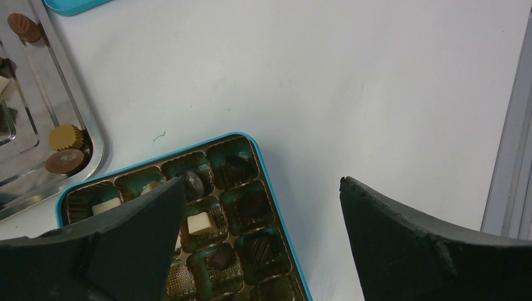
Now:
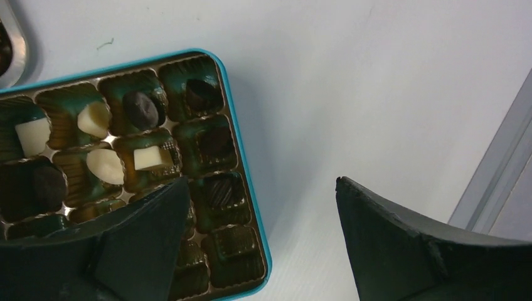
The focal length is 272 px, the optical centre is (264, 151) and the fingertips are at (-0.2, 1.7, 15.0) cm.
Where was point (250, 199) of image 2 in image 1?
[289, 248]
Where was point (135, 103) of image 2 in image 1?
[185, 179]
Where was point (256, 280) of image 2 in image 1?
out of view
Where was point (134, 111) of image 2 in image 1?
[185, 186]
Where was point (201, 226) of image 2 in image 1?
[247, 280]
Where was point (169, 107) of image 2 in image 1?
[215, 179]
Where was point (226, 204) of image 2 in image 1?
[265, 259]
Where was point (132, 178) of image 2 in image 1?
[186, 241]
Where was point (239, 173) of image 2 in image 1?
[277, 227]
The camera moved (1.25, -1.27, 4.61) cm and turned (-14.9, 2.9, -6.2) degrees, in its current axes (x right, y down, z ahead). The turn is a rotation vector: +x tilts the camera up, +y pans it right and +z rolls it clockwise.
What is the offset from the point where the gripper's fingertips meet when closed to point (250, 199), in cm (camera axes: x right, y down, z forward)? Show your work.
Same point in image 1: (289, 248)
Lens distortion: small
With the camera's turn undone = (289, 248) rotated by (14.9, -2.9, 6.2) degrees = (268, 175)
Disparity in y = 175 − 199 = -24 px
Pixels from centre = 175 − 151 = 24 px
Depth = (focal length × move down − pixels from centre × move ahead) ÷ disparity = (272 × (-1.27) − 24 × 4.61) ÷ (-24) = (-345.44 − 110.64) ÷ (-24) = -456.08 ÷ (-24) = 19.0 cm
Right of the camera = (x − centre x) × depth ÷ focal length = (250 − 264) × 19.0 ÷ 272 = -1.0 cm
Down from the camera = (y − centre y) × depth ÷ focal length = (199 − 151) × 19.0 ÷ 272 = 3.4 cm
From the fingertips = (right, down, depth) − fingertips = (-1.0, 3.4, 19.0) − (-0.2, 1.7, 15.0) = (-0.8, 1.7, 4.0) cm
Between the fingers? no
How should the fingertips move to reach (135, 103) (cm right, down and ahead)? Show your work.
Same point in image 1: (185, 179)
Lens distortion: small
With the camera's turn undone = (185, 179) rotated by (14.9, -2.9, 6.2) degrees = (170, 98)
Disparity in x = 170 − 135 = 35 px
Pixels from centre = 170 − 264 = -94 px
Depth = (focal length × move right − pixels from centre × move ahead) ÷ disparity = (272 × 1.25 − (-94) × 4.61) ÷ 35 = (340 − (-433.34)) ÷ 35 = 773.34 ÷ 35 = 22.1 cm
Right of the camera = (x − centre x) × depth ÷ focal length = (135 − 264) × 22.1 ÷ 272 = -10.5 cm
Down from the camera = (y − centre y) × depth ÷ focal length = (103 − 151) × 22.1 ÷ 272 = -3.9 cm
From the fingertips = (right, down, depth) − fingertips = (-10.5, -3.9, 22.1) − (-0.2, 1.7, 15.0) = (-10.3, -5.6, 7.1) cm
Between the fingers? no
